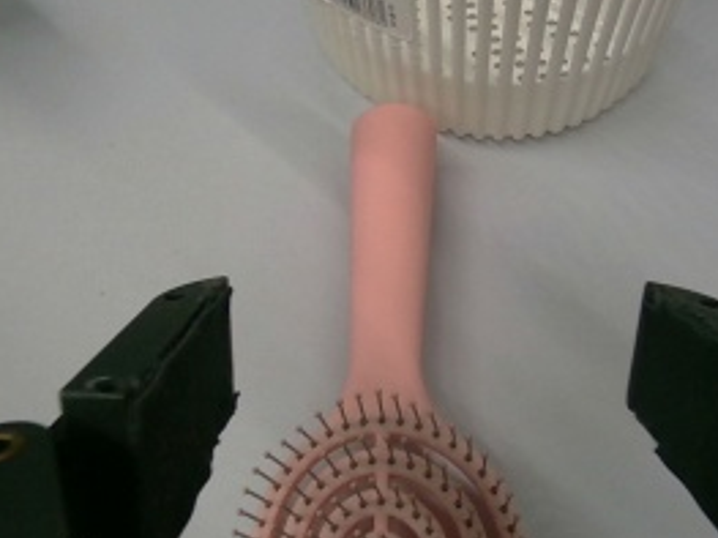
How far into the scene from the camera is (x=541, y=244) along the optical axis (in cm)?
19.7

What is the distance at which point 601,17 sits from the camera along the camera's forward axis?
0.585ft

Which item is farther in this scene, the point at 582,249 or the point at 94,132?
the point at 94,132

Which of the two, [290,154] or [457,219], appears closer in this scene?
[457,219]

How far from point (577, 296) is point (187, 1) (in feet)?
0.79

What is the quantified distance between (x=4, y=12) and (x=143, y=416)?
339mm

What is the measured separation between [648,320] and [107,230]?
196 millimetres

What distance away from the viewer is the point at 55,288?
217 millimetres

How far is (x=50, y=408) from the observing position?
192mm

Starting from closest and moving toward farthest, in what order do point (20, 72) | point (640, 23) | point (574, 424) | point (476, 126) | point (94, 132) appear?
1. point (574, 424)
2. point (640, 23)
3. point (476, 126)
4. point (94, 132)
5. point (20, 72)

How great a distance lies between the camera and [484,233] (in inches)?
7.98

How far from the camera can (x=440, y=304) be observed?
0.625ft

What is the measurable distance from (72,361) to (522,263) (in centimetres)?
15.3

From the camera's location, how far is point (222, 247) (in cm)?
21.5

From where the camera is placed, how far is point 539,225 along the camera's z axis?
202mm

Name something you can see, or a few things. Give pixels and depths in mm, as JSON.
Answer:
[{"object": "basket", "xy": [506, 25], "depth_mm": 177}]

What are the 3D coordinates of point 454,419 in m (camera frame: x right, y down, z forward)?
(0.028, 0.043, 0.171)

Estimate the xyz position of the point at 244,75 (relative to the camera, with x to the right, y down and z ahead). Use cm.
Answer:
(-5.0, -8.6, 26.3)
